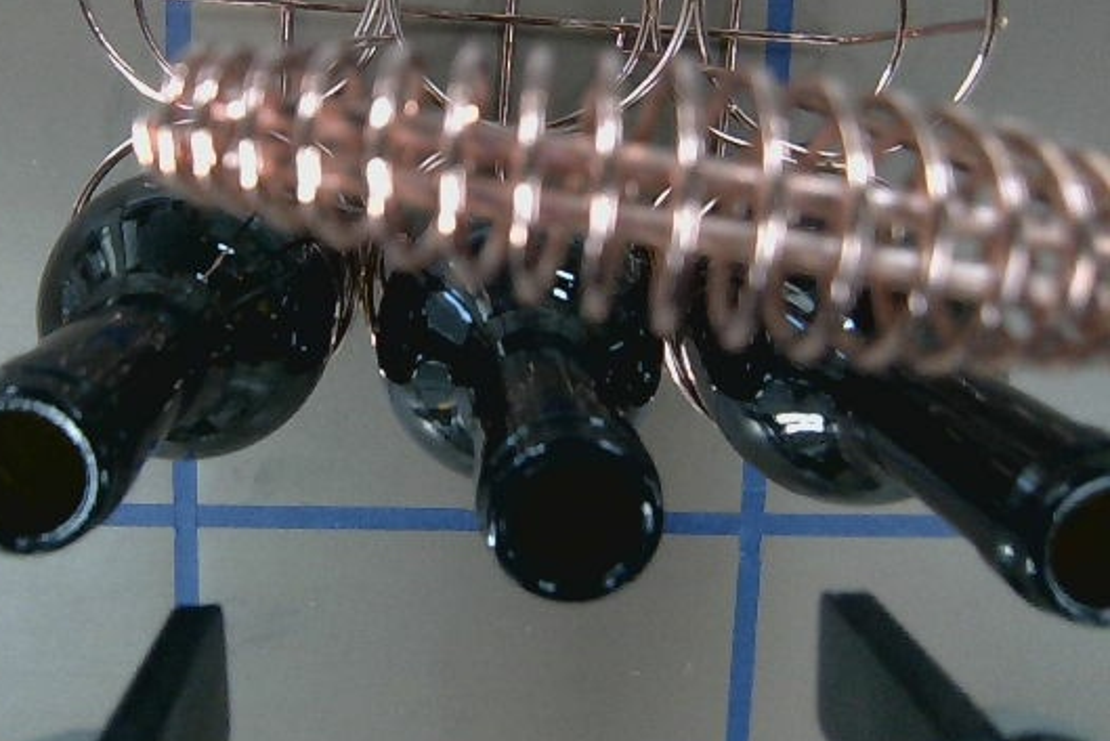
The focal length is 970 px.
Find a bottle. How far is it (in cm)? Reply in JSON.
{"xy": [194, 322], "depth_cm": 18.6}
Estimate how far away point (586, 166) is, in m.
0.108
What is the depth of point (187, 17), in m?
0.379
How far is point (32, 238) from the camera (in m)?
0.390
